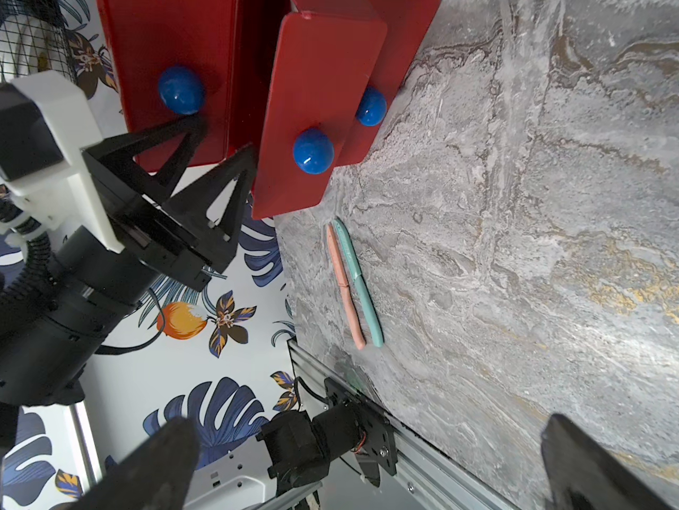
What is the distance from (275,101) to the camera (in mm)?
239

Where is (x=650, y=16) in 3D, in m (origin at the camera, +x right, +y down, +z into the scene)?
(0.154, -0.110, 0.157)

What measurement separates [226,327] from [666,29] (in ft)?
2.540

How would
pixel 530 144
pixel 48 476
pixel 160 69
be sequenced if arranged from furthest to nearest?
1. pixel 48 476
2. pixel 160 69
3. pixel 530 144

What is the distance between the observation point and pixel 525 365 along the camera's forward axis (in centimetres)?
27.1

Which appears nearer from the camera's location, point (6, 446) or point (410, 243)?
point (6, 446)

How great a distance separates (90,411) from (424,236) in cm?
66.7

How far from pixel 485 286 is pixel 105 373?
2.247ft

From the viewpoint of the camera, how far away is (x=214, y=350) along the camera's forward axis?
0.767 m

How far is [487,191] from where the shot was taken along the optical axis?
0.876 ft

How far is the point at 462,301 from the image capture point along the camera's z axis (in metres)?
0.318

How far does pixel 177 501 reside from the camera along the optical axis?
0.306 ft

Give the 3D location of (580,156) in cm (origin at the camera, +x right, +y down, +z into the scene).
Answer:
(14.7, -5.6, 20.1)

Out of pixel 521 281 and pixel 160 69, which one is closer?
pixel 521 281

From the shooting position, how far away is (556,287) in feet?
0.768

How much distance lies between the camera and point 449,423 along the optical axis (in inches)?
14.80

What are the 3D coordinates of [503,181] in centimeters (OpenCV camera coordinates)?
(12.2, -5.1, 25.2)

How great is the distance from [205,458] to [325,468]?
0.360m

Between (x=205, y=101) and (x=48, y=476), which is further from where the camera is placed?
(x=48, y=476)

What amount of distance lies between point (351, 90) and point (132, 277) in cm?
20.2

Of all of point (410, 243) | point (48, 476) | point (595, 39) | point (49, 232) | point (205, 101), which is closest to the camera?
point (595, 39)

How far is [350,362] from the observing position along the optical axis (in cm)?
56.5

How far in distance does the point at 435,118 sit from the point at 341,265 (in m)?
0.262
